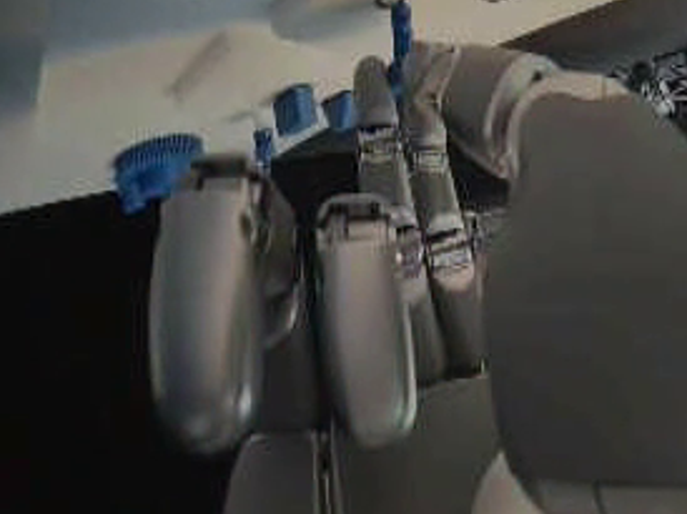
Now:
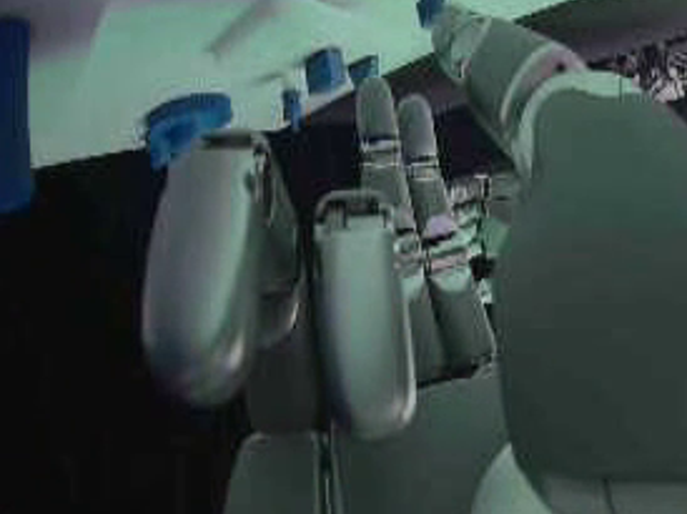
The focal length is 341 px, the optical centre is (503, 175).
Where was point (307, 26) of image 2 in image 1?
[269, 63]
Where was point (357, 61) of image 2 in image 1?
[330, 97]
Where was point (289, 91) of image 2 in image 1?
[261, 131]
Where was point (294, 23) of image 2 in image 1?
[255, 61]
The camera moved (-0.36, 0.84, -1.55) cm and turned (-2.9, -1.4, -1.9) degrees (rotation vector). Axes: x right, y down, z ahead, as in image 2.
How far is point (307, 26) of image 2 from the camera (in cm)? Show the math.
Match in image 1: (269, 63)
Lens distortion: too large to triangulate
Depth by eye ≈ 14.2 cm
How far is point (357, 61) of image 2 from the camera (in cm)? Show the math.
Match in image 1: (330, 97)
Lens distortion: too large to triangulate
Depth by eye ≈ 20.7 cm
